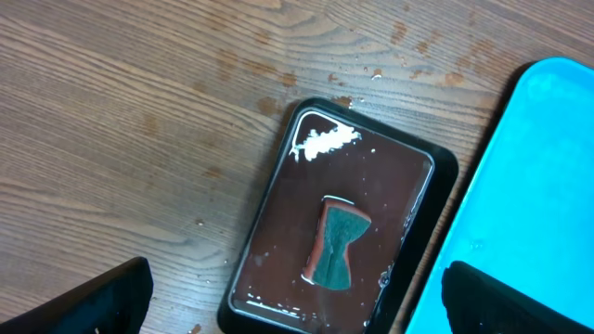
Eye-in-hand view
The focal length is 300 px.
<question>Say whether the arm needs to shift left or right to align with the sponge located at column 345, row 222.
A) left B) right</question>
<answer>B) right</answer>
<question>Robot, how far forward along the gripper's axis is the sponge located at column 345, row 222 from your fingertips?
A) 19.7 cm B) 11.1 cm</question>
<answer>A) 19.7 cm</answer>
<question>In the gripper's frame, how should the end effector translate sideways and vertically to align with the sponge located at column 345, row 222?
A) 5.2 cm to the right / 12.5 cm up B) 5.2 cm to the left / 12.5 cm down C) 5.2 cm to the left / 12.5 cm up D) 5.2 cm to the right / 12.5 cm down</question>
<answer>D) 5.2 cm to the right / 12.5 cm down</answer>
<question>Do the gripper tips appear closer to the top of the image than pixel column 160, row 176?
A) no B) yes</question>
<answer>A) no</answer>
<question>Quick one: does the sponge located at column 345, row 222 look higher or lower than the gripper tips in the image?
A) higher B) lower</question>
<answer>A) higher</answer>
